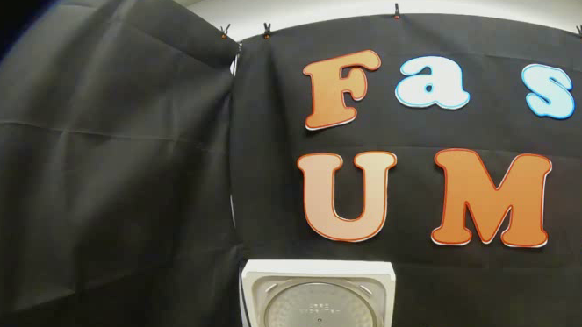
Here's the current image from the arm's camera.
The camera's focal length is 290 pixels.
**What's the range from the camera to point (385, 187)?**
It's 0.807 metres away.

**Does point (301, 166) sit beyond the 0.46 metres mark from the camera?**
Yes

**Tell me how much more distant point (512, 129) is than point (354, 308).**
Point (512, 129) sits 0.275 metres further back.

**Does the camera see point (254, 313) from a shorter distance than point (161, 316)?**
Yes

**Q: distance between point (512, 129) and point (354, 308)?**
I get 0.738 metres.

